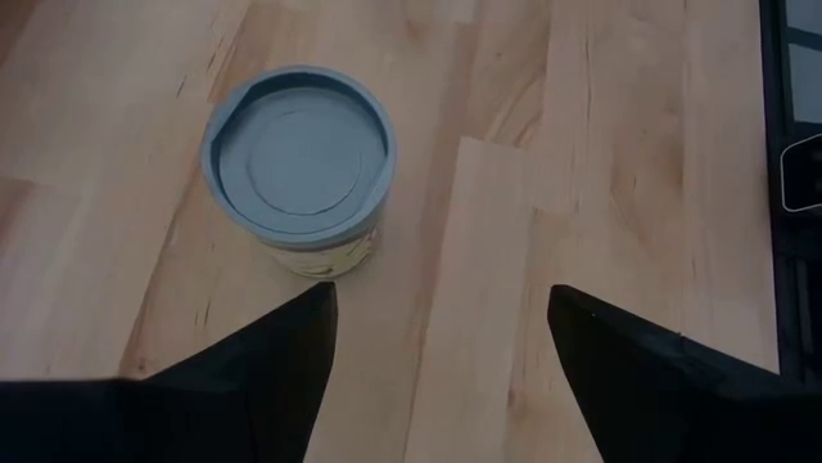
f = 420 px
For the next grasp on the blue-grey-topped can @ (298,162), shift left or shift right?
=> left
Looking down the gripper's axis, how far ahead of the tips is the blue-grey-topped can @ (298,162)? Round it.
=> 0.05 m
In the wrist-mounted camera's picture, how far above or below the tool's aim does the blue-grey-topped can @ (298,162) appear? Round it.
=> up by 0.03 m
